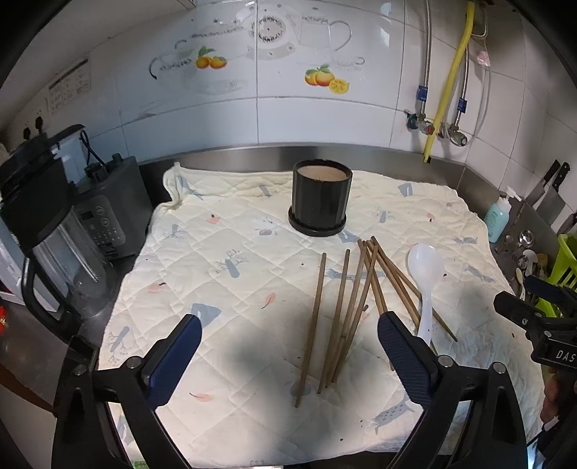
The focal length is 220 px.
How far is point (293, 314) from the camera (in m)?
0.287
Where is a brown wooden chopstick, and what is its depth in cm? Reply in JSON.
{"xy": [323, 259], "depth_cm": 35.7}
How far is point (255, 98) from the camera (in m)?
0.383
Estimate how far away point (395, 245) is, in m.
0.391
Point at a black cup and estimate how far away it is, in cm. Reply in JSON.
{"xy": [321, 183], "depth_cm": 33.1}
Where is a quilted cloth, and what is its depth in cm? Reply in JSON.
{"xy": [223, 256], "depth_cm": 35.8}
